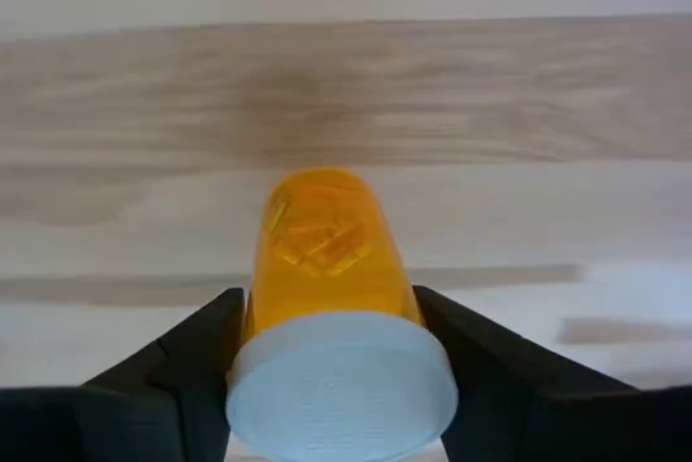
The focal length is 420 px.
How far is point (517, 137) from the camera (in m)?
0.138
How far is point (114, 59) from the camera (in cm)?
12.7
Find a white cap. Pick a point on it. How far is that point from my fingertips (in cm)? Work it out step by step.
Where the fingertips would meet: pixel (324, 307), depth ≈ 11.0 cm
White cap: pixel (342, 395), depth ≈ 7.7 cm
Forward = object depth − fingertip depth = 7.7 − 11.0 = -3.3 cm
Right of the fingertips ≈ 0.1 cm
Down from the fingertips ≈ 1.1 cm
Distance = √(forward² + right² + down²) = √((-3.3)² + 0.1² + 1.1²) = 3.5 cm
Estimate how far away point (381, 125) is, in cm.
13.6
